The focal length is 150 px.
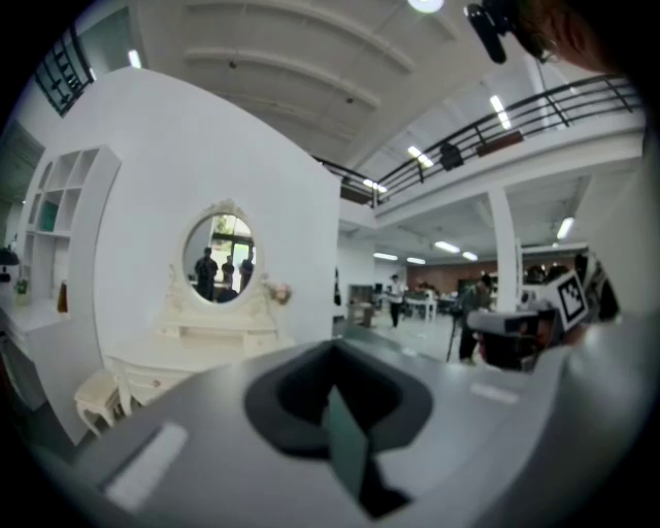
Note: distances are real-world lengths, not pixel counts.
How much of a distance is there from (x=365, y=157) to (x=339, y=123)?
1.250 m

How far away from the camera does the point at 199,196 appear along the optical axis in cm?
79.0

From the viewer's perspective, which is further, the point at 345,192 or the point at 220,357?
the point at 345,192

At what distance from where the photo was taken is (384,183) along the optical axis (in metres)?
3.518

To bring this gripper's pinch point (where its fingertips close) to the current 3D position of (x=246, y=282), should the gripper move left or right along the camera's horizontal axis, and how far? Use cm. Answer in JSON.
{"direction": "left", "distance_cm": 55.2}

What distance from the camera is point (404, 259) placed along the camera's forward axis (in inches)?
204.14

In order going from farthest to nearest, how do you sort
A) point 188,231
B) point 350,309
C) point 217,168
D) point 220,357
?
point 350,309
point 217,168
point 188,231
point 220,357

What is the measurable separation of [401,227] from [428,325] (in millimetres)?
3219

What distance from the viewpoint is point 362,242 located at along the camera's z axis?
4.738 meters

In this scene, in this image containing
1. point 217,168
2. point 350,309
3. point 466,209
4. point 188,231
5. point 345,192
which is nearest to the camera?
point 188,231

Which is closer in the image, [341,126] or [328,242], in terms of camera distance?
[328,242]

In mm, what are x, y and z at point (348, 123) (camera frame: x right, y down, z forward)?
(481, -3993, 3483)

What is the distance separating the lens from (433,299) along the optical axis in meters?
4.927

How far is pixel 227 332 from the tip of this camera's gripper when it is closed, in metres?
0.923

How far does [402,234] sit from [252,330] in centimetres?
413.2

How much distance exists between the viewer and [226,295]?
87.2 cm

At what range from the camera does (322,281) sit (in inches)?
46.10

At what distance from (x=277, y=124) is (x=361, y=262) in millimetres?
4941

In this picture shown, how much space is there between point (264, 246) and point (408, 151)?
5500 millimetres

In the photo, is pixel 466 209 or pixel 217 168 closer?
pixel 217 168

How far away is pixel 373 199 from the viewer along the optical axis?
3.462 metres

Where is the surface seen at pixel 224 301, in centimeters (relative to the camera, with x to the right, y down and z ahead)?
(-67.7, 23.7, 86.2)

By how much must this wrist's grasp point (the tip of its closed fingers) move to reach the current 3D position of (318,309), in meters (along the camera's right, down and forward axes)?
(-0.105, 0.290, 1.034)

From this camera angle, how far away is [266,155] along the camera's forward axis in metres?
1.002

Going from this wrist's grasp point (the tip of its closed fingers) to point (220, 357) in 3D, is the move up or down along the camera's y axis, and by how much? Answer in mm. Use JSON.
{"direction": "down", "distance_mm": 394}

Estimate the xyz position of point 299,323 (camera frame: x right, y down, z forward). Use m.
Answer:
(-0.226, 0.426, 1.071)

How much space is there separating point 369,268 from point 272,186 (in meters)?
4.195
